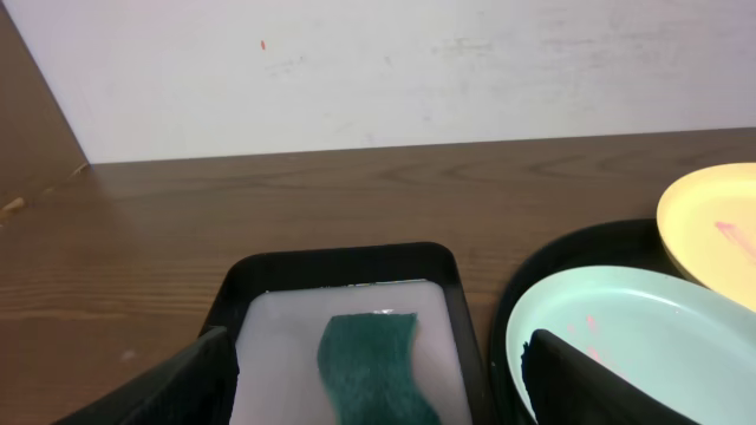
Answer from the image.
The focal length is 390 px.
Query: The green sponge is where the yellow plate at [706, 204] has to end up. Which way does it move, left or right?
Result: left
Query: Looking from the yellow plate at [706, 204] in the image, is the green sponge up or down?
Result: down
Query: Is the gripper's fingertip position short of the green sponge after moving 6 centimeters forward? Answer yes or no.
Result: yes
